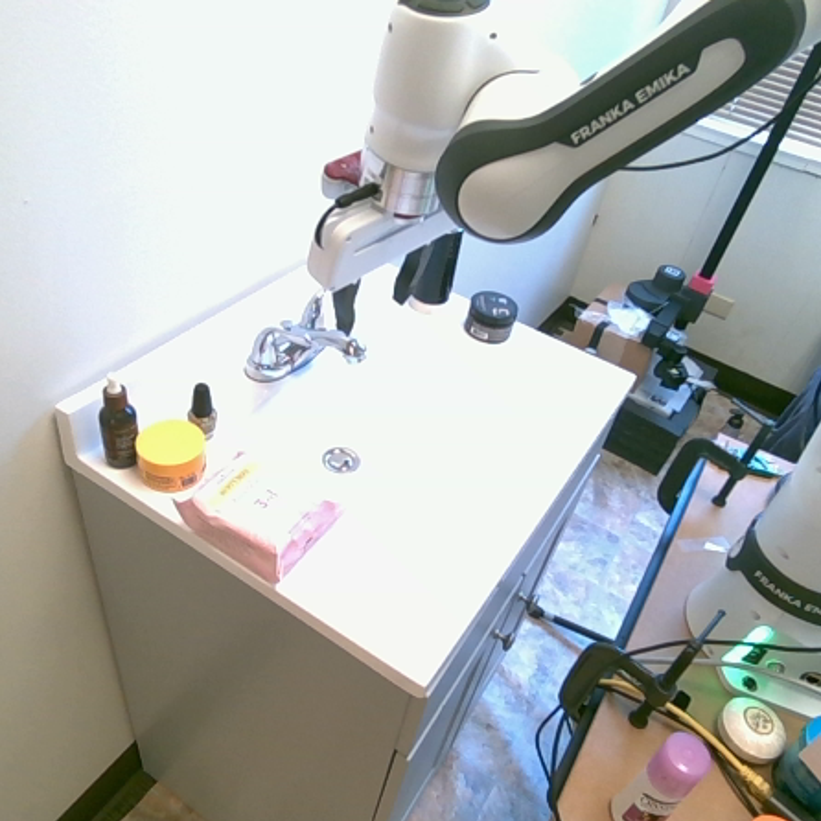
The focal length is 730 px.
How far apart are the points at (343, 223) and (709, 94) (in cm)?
30.8
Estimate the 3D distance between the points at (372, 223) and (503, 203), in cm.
16.8
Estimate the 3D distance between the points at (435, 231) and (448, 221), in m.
0.019
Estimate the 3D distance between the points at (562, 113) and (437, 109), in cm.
13.0
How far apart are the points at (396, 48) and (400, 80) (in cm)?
2.2
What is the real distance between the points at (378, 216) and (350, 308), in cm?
12.0
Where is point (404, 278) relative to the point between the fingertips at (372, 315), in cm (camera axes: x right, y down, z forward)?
3.5, -4.0, -0.8
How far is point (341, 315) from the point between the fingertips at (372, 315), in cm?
5.8
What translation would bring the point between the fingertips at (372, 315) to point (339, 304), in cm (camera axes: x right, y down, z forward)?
-3.4, -0.1, -6.0
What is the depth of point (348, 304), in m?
0.757
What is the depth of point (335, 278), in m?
0.687
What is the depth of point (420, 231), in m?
0.741
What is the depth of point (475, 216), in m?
0.548
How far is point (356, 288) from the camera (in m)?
0.741
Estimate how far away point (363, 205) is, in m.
0.663
